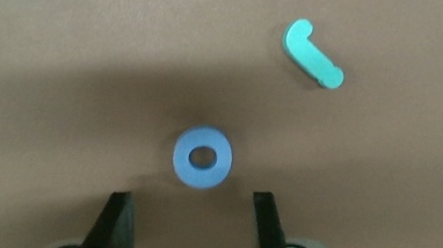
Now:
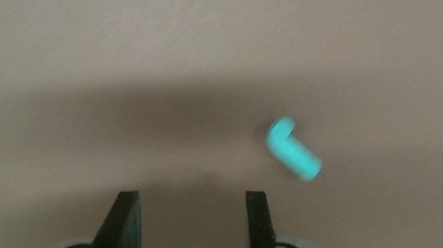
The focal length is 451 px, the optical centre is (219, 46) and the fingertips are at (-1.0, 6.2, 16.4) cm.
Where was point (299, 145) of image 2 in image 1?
[319, 51]
